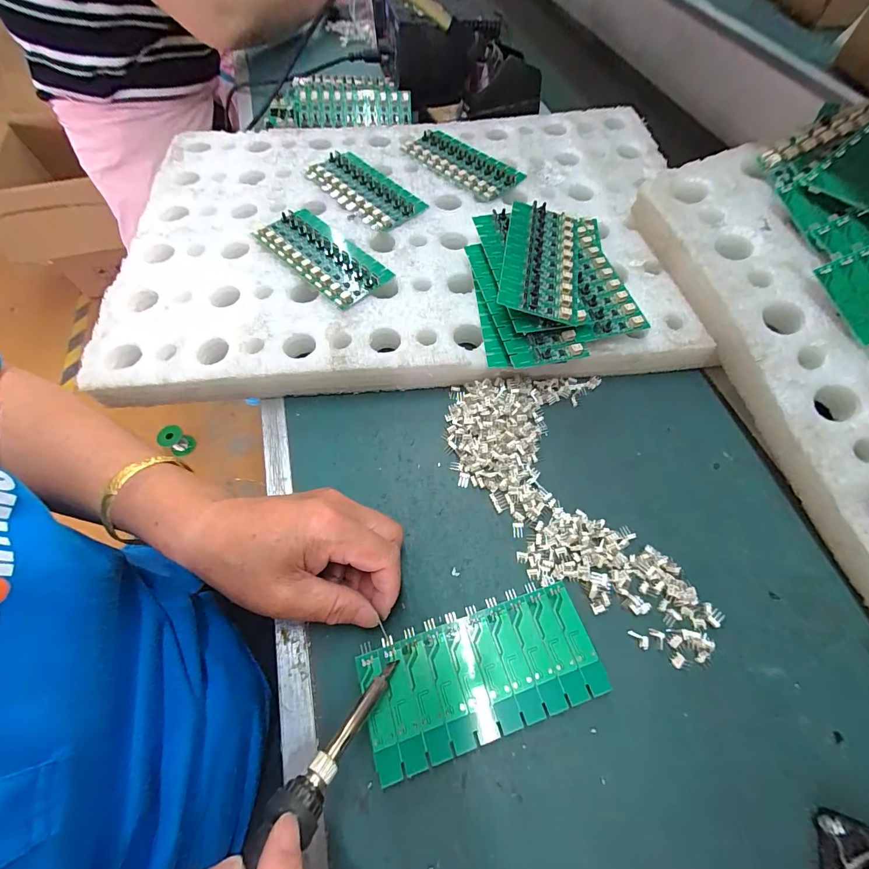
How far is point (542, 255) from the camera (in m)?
0.316
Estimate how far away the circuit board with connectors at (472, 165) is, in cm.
42.9
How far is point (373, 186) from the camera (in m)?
0.402
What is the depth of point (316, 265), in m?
0.352
